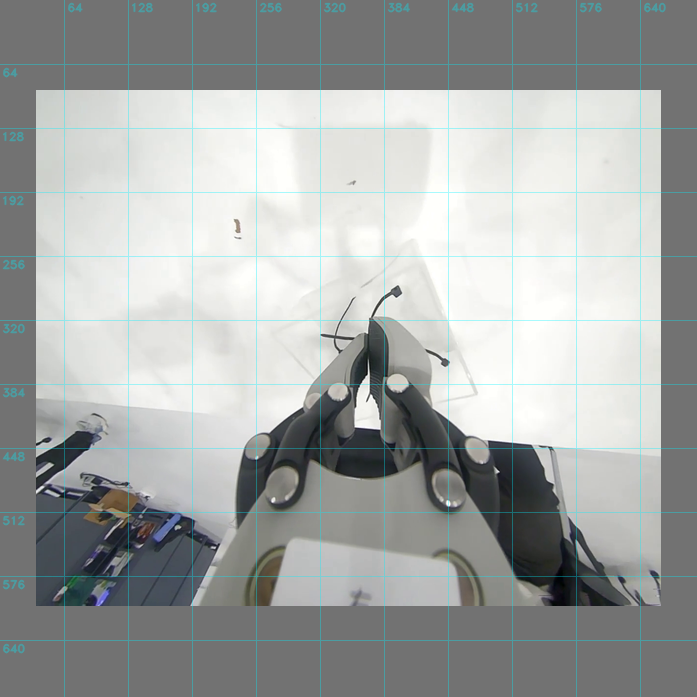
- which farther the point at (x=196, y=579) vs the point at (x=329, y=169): The point at (x=196, y=579).
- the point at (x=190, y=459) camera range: 2.13m.
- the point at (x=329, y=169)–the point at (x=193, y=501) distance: 4.30m.
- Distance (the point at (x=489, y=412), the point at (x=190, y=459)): 2.90m.
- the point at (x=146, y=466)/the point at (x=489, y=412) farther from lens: The point at (x=146, y=466).
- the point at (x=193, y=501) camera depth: 2.90m.
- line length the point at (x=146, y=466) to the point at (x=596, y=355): 3.70m.
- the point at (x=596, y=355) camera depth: 0.16m.
